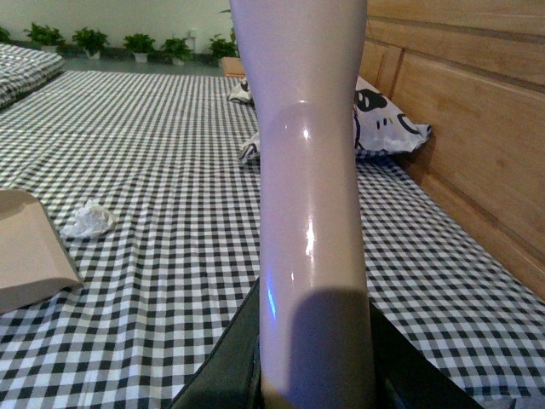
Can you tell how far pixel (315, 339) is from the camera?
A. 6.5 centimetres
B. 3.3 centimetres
A
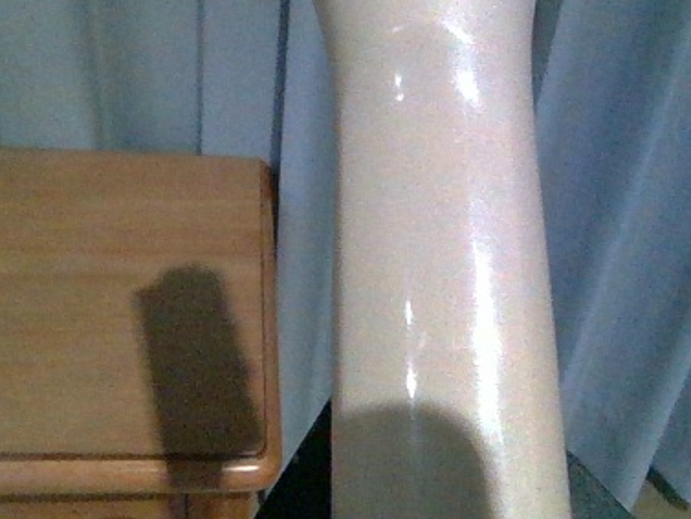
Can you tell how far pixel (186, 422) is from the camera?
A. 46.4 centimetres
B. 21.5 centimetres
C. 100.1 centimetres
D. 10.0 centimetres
A
